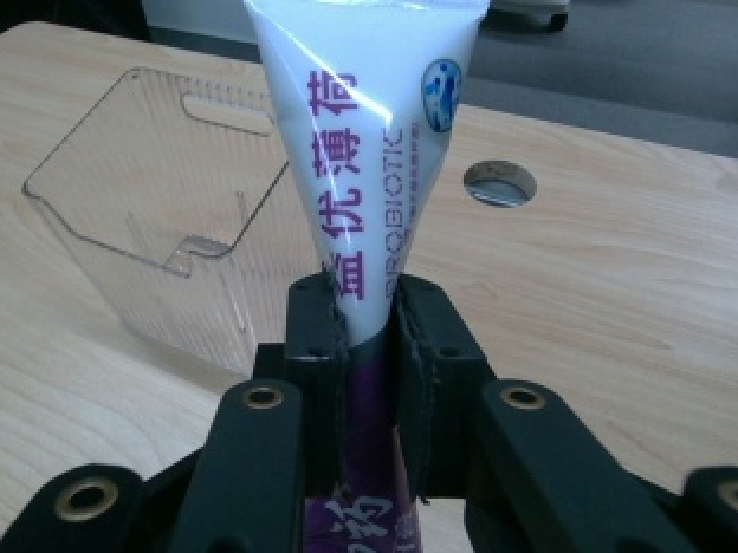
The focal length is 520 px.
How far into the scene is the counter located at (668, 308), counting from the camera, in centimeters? Depth: 29.0 centimeters.
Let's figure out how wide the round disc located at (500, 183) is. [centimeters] I'd put it at 4.9 centimeters.
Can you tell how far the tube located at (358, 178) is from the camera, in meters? 0.078 meters or so.
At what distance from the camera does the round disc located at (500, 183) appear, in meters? I'd say 0.365 meters.
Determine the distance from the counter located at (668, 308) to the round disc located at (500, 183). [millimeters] Just about 133 millimeters.
